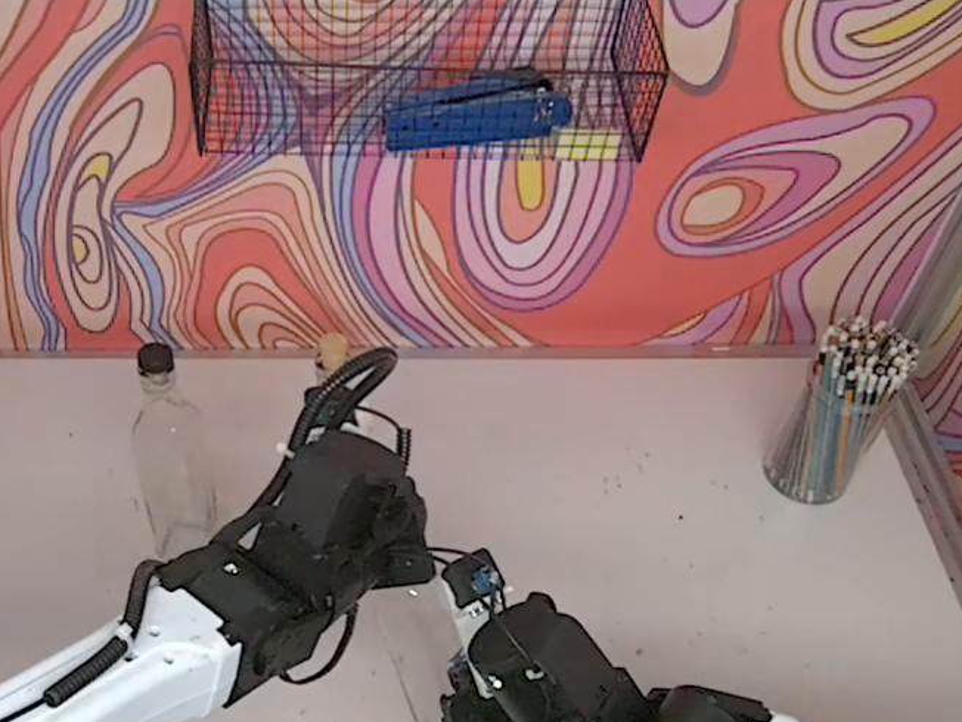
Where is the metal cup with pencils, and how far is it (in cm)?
(856, 371), 96.8 cm
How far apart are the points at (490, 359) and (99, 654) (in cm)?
82.2
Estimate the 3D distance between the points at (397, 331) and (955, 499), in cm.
63.2
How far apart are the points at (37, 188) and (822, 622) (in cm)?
88.1
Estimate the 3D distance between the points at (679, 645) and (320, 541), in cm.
50.8
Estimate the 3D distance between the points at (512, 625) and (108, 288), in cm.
71.8
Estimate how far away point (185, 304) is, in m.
1.216
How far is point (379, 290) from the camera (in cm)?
121.0
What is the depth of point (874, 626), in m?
1.015
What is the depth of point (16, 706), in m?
0.495
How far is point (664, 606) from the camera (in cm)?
103.0
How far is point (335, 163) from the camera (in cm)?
109.1
